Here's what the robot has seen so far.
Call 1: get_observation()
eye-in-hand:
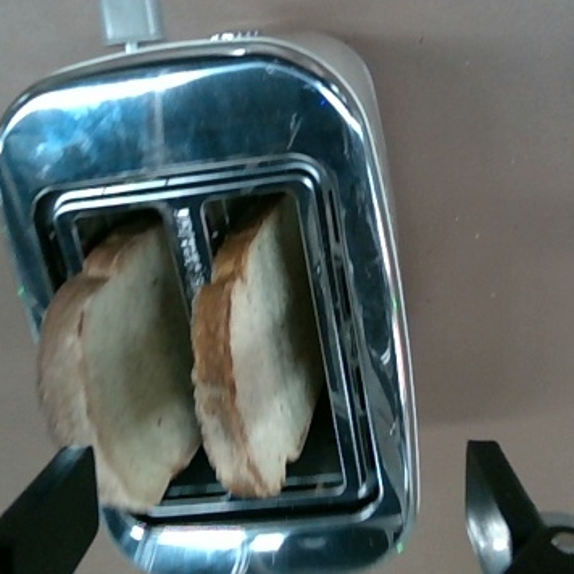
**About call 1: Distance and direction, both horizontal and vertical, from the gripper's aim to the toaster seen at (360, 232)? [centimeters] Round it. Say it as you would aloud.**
Right two centimetres, up five centimetres.

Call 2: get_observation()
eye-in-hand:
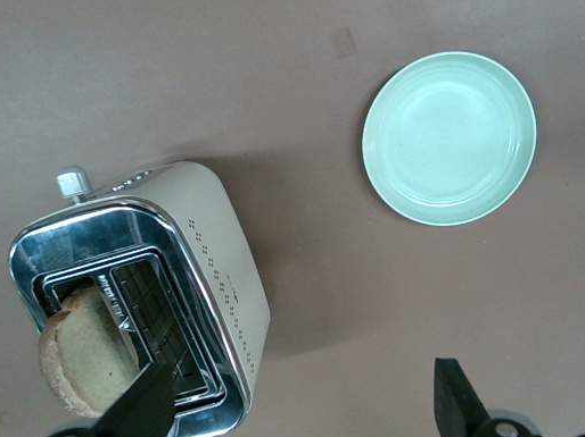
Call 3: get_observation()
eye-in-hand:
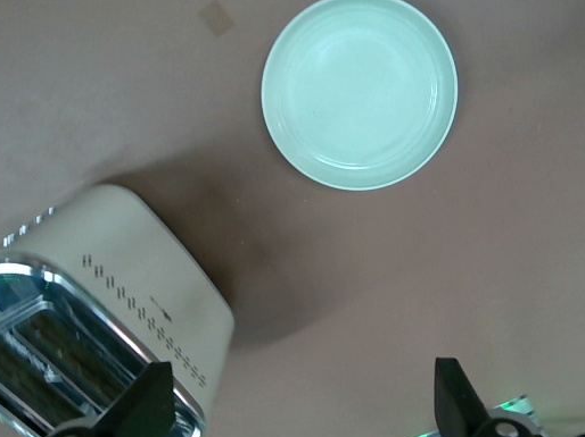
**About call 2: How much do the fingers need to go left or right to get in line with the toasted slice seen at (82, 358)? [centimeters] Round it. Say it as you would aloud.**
Left twenty centimetres.

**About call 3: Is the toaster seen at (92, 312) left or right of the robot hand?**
Left.

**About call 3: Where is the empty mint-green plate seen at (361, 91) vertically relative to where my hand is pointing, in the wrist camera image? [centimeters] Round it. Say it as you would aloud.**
Up fifteen centimetres.

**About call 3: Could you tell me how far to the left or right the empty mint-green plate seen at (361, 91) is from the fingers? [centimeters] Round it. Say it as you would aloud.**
Right four centimetres.

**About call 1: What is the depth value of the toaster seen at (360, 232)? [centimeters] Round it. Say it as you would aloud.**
Twenty-four centimetres.

